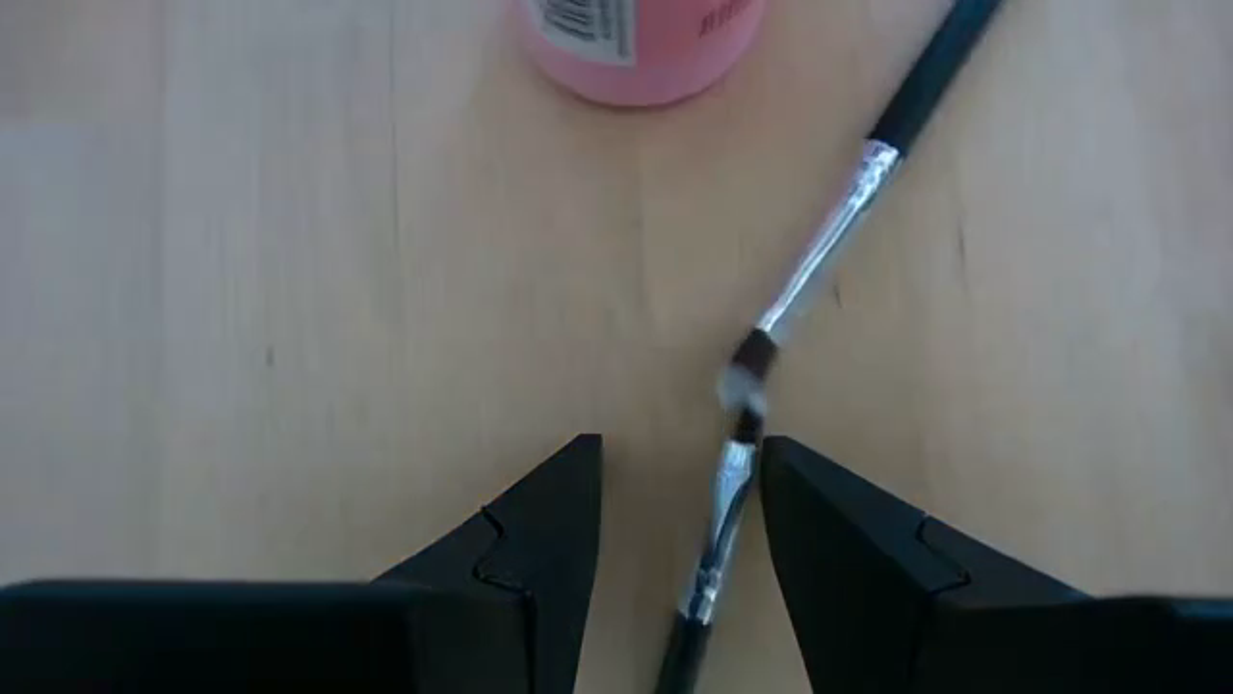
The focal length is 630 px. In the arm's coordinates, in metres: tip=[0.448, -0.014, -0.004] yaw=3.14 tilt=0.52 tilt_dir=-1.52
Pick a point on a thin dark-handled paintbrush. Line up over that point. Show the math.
Thin dark-handled paintbrush: at (717, 531)
Where the gripper would land: (680, 462)
Error right in the image ≈ 0.006 m
Error up in the image ≈ -0.012 m
Image right, in the arm's axes = (cos(yaw), sin(yaw)) = (cos(3.14), sin(3.14)) = (-1.000, 0.002)
Image up, in the arm's axes = (-sin(yaw), cos(yaw)) = (-0.002, -1.000)
Move = error right * image right + error up * image up = 0.006 * (-1.000, 0.002) + (-0.012) * (-0.002, -1.000) = (-0.006, 0.012) m
Target = tip + move = (0.448, -0.014) + (-0.006, 0.012) = (0.442, -0.002) m
Length of the move = sqrt((-0.006)^2 + 0.012^2) = 0.013 m
Lined up before the move (within 0.02 m)? 0.013 < 0.02, so yes
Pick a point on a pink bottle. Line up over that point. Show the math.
Pink bottle: at (636, 45)
Where the gripper would land: (680, 462)
Error right in the image ≈ -0.006 m
Error up in the image ≈ 0.063 m
Image right, in the arm's axes = (cos(yaw), sin(yaw)) = (cos(3.14), sin(3.14)) = (-1.000, 0.002)
Image up, in the arm's axes = (-sin(yaw), cos(yaw)) = (-0.002, -1.000)
Move = error right * image right + error up * image up = -0.006 * (-1.000, 0.002) + 0.063 * (-0.002, -1.000) = (0.006, -0.063) m
Target = tip + move = (0.448, -0.014) + (0.006, -0.063) = (0.454, -0.077) m
Length of the move = sqrt(0.006^2 + (-0.063)^2) = 0.063 m
Lined up before the move (within 0.02 m)? 0.063 >= 0.02, so no
